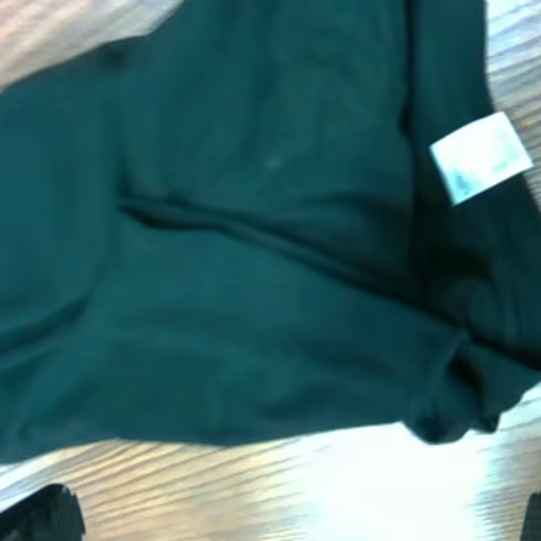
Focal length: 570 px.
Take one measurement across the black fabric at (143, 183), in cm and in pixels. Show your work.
Physical size ≈ 20.5 cm
Edges: (136, 39), (158, 438)
Size in the image = sqrt((158 - 136)^2 + (438 - 39)^2) = 400 px
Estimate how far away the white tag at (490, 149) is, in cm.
21.7
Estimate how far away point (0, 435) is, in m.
0.36
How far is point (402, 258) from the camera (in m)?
0.24
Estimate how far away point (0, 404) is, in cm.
34.3
